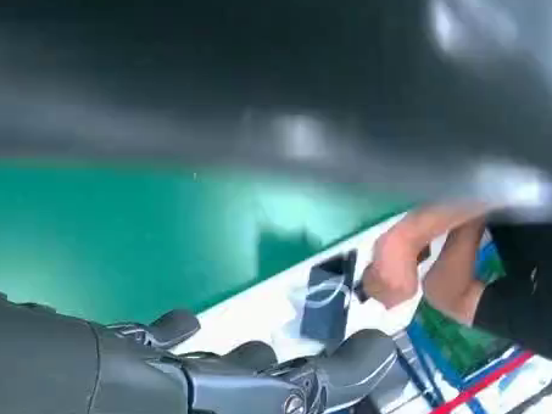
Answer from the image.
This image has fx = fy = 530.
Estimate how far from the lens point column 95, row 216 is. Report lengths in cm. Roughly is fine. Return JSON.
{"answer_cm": 50}
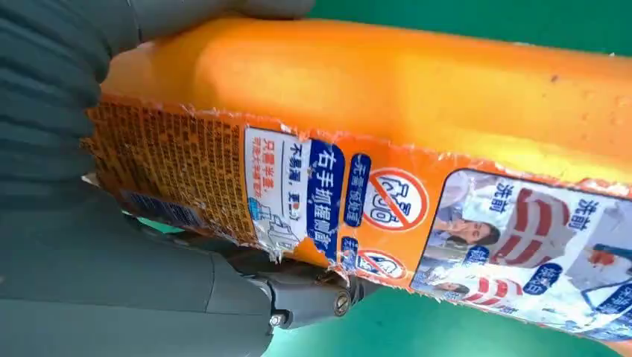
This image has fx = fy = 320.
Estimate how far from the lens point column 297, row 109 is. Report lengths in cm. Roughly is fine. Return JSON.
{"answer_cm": 8}
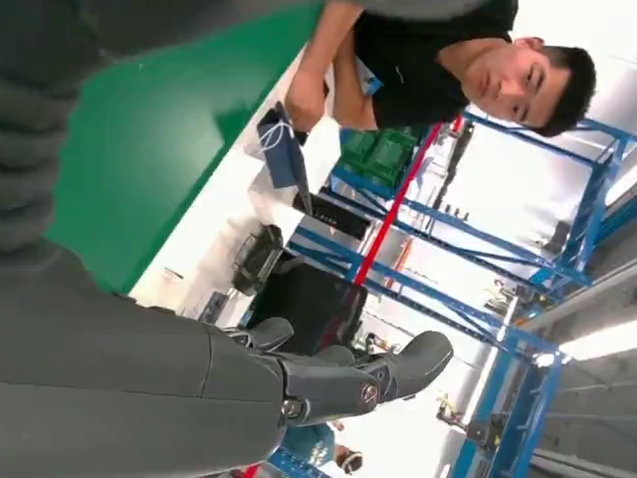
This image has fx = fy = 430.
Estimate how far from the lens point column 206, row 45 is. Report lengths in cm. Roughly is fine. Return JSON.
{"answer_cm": 66}
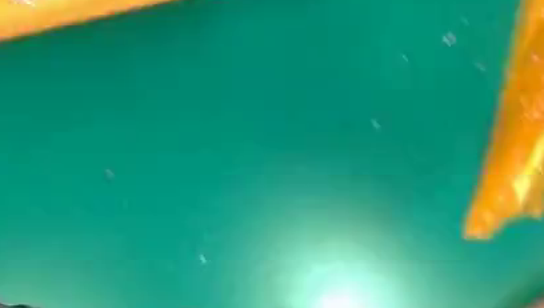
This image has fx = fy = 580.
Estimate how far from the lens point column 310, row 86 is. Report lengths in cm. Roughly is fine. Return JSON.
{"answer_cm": 41}
